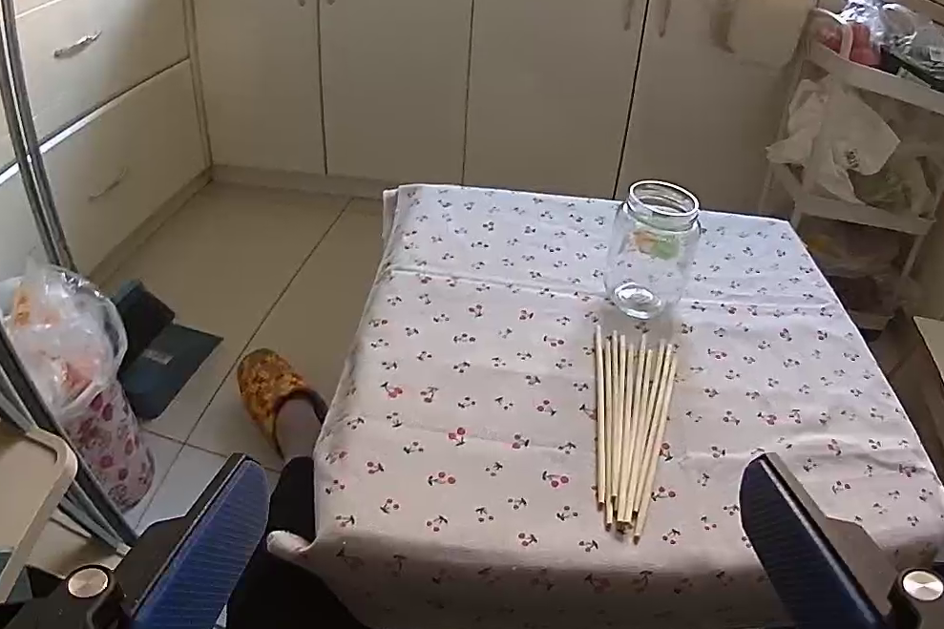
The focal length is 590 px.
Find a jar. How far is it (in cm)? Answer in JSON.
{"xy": [656, 231], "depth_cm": 51.4}
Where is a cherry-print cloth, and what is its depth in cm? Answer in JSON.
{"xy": [454, 459], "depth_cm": 41.7}
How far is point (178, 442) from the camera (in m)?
0.893
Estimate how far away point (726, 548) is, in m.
0.365
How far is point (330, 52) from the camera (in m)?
1.287
